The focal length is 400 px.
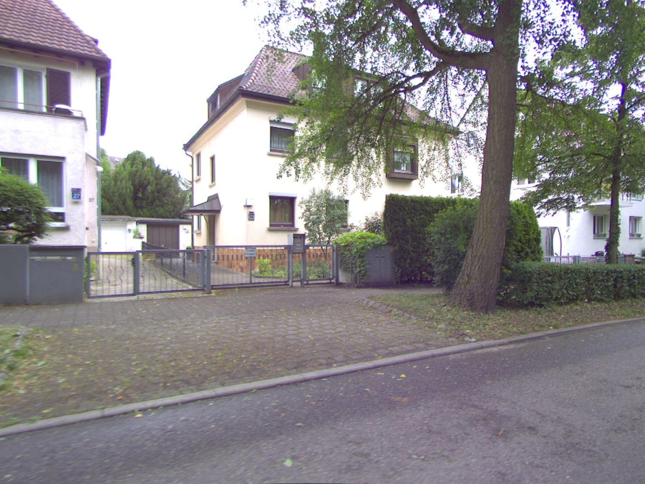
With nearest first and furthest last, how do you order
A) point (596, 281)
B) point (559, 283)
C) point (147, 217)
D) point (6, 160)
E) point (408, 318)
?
point (408, 318) < point (559, 283) < point (596, 281) < point (6, 160) < point (147, 217)

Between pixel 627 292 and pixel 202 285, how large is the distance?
11045 millimetres

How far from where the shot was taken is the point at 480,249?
7198mm

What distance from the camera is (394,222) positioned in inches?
480

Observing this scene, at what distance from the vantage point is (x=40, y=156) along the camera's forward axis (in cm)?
1099

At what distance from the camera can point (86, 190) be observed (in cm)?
1261

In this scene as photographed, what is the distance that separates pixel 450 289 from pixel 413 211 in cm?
555

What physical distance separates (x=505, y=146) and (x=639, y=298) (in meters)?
6.56

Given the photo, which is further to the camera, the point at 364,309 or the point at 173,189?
the point at 173,189

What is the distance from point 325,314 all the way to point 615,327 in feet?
17.6

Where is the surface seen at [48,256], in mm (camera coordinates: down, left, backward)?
(277, 5429, -7728)

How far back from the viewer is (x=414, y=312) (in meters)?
7.09

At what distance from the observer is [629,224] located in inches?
1036

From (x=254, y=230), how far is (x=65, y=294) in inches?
310

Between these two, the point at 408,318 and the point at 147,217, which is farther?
the point at 147,217

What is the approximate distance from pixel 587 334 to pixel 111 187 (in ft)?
118

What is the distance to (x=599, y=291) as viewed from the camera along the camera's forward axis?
9948 mm

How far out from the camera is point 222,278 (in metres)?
13.0

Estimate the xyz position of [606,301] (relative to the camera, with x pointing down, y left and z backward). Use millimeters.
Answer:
(1399, -6924, -9845)

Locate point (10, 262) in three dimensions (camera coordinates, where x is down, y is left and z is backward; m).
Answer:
(0.38, 5.96, -7.43)

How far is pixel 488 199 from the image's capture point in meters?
7.18

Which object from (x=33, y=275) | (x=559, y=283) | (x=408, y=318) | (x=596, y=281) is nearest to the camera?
(x=408, y=318)

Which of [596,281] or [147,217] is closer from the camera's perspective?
[596,281]
